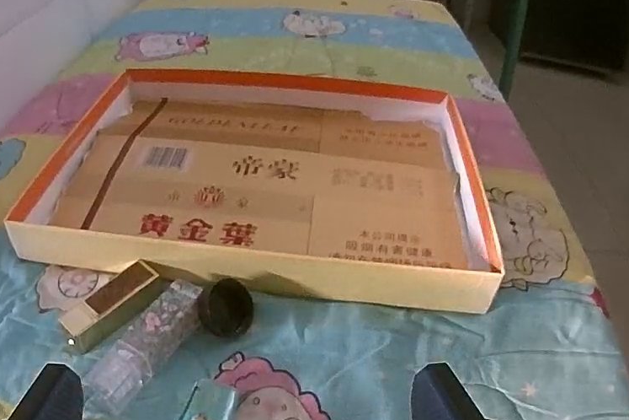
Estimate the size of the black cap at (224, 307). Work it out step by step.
True span ~ 3.1 cm
Edge pixels: (213, 284), (239, 336)
Apparent span = sqrt((239 - 213)**2 + (336 - 284)**2) = 58 px
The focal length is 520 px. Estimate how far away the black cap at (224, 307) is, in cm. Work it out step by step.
Depth = focal length * true span / apparent span = 520 * 3.1 / 58 = 27.8 cm
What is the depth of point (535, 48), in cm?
186.9
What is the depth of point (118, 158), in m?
0.388
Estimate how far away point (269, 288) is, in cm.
29.0
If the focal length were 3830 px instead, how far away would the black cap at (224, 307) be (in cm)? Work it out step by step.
Depth = focal length * true span / apparent span = 3830 * 3.1 / 58 = 204.7 cm
